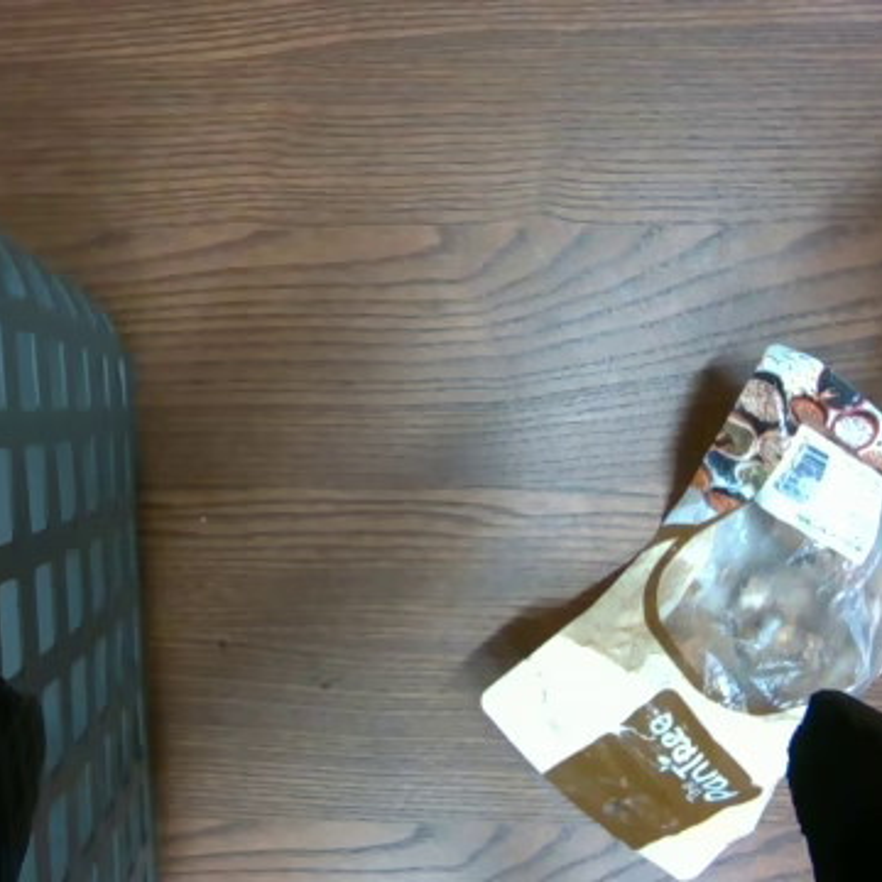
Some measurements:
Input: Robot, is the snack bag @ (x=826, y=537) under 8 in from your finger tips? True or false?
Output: False
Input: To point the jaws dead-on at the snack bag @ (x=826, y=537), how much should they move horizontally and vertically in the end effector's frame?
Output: 6.8 in to the right; 4.2 in down
